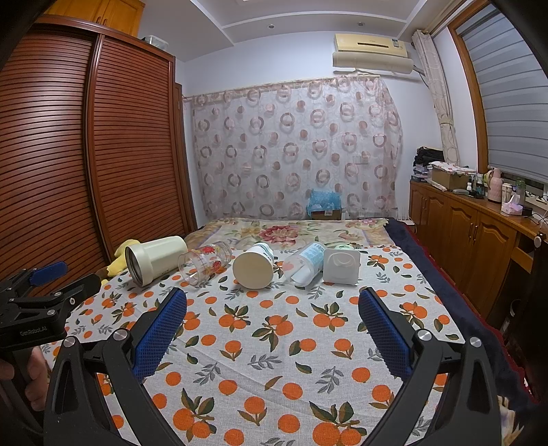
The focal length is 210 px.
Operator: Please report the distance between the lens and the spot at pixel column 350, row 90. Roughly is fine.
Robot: Roughly 69 in.
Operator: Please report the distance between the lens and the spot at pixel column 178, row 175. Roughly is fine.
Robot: Roughly 55 in.
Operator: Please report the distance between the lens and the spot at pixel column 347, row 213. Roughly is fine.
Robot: Roughly 85 in.
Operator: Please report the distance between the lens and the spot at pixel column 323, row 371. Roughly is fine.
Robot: Roughly 8 in.
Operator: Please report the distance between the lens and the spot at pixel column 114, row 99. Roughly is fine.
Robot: Roughly 28 in.
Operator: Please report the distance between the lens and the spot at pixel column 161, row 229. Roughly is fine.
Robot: Roughly 48 in.
